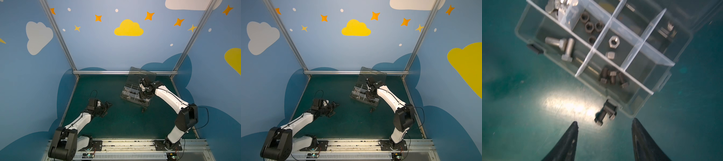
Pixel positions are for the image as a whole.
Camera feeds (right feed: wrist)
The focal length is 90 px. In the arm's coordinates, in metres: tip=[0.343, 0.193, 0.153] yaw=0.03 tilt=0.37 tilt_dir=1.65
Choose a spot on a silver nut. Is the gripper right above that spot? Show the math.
Silver nut: at (614, 41)
Going straight down, the gripper lands at: (601, 93)
Gap right in the image: about 0.029 m
Gap up in the image: about 0.118 m
Image right, in the arm's axes = (cos(yaw), sin(yaw)) = (cos(0.03), sin(0.03)) = (1.000, 0.030)
Image up, in the arm's axes = (-sin(yaw), cos(yaw)) = (-0.030, 1.000)
Move = gap right * image right + gap up * image up = 0.029 * (1.000, 0.030) + 0.118 * (-0.030, 1.000) = (0.025, 0.119) m
New position = tip + move = (0.343, 0.193) + (0.025, 0.119) = (0.368, 0.312) m
Distance to move = sqrt(0.025^2 + 0.119^2) = 0.122 m
Lined up (within 0.02 m)? 0.122 >= 0.02, so no
